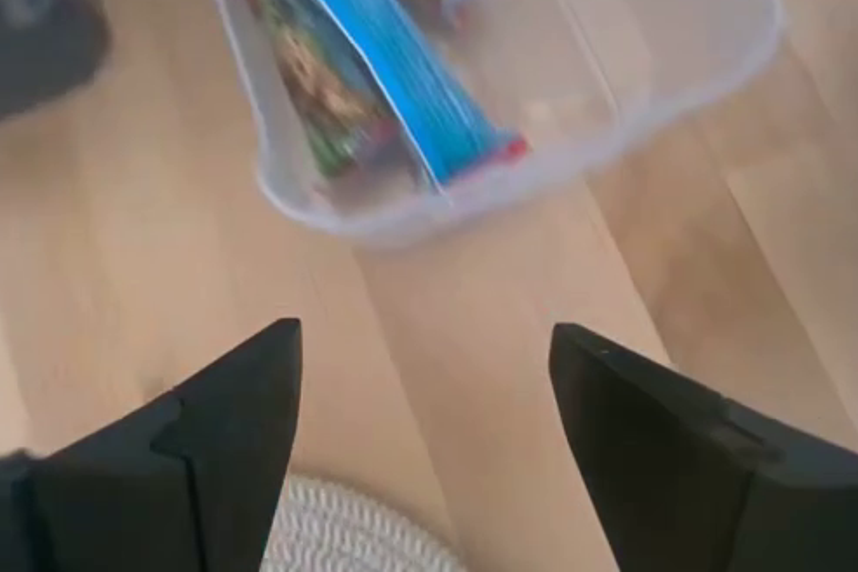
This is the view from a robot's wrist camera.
Give the fingertip-relative position of the blue bar seen at (399, 58), gripper frame. In cm, please. Round it. Return JSON. Use signs: + is right and up and forward. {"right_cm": 0, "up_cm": 5, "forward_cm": 12}
